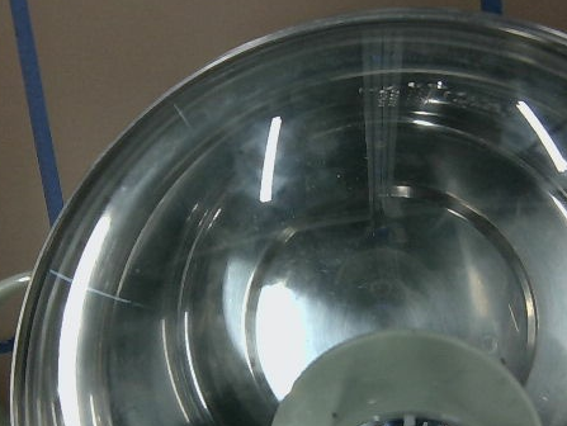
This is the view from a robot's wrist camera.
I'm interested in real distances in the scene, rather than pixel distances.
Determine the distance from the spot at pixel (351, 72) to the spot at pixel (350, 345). 87 millimetres
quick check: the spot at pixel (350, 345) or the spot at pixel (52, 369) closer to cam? the spot at pixel (350, 345)
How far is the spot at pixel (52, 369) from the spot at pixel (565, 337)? 211 millimetres
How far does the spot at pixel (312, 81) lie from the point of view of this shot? 188 millimetres
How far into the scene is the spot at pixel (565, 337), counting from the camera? 256 millimetres
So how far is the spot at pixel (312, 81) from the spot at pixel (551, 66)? 71 millimetres
